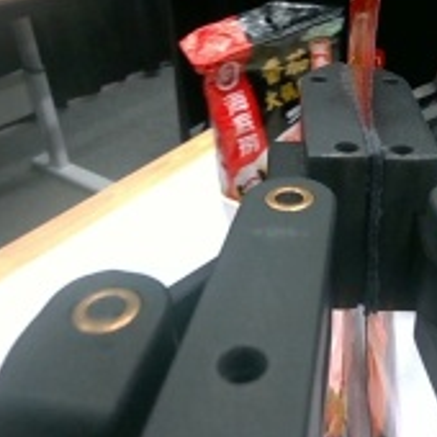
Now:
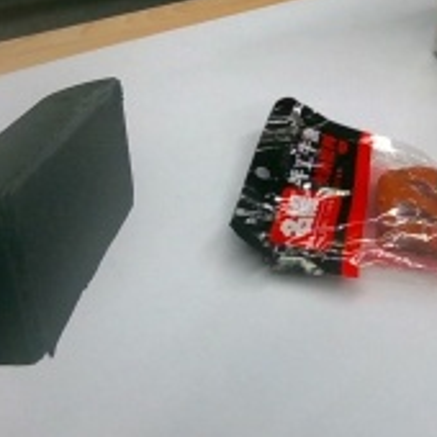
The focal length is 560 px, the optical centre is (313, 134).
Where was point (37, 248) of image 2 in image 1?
on the gripper
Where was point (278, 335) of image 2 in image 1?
out of view
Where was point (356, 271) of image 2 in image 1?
out of view
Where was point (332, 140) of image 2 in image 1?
hidden
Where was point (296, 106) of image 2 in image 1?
hidden
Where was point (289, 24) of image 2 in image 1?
[103, 242]
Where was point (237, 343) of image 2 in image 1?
out of view
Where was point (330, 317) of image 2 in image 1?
out of view
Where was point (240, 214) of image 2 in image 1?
out of view
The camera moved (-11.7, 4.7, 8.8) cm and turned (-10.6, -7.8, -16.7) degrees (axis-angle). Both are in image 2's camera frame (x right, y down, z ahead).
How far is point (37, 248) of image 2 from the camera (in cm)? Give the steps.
In image 1: it moves with the camera, so can't triangulate
Depth ~ 7.0 cm
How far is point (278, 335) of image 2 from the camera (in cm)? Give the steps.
In image 1: out of view, so can't triangulate
Depth ~ 25.0 cm
